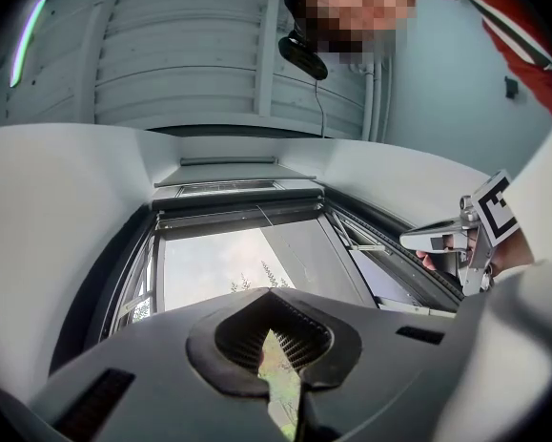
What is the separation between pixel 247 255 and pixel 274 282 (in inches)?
4.98

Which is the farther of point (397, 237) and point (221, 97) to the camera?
point (221, 97)

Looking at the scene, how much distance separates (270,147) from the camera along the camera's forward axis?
43.92 inches

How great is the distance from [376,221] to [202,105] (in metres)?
1.534

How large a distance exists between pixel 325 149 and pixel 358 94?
180.8cm

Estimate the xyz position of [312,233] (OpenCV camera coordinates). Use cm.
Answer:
(16.1, 5.6, 63.4)

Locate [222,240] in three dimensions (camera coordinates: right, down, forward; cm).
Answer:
(-19.1, 6.9, 49.7)

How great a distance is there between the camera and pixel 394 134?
53.48 inches

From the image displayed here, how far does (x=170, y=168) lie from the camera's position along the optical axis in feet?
2.106

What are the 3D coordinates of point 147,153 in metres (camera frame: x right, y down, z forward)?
(-0.452, -0.236, 0.375)

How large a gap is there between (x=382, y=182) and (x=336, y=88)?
1.742 meters

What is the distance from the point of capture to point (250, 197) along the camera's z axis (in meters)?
0.518

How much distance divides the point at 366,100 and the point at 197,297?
2264mm

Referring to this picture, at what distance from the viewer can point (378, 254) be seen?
0.433m

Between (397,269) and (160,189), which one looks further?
(160,189)

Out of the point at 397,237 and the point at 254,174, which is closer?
the point at 397,237

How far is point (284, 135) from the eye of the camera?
123.1 cm

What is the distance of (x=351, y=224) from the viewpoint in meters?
0.514

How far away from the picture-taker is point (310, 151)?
75.8 centimetres

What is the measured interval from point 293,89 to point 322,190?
1.329 metres

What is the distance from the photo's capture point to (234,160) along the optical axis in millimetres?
1019

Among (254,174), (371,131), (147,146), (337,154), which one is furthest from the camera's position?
(371,131)

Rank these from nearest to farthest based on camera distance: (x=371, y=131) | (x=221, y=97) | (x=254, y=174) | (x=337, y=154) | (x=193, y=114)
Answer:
(x=337, y=154) → (x=254, y=174) → (x=193, y=114) → (x=221, y=97) → (x=371, y=131)
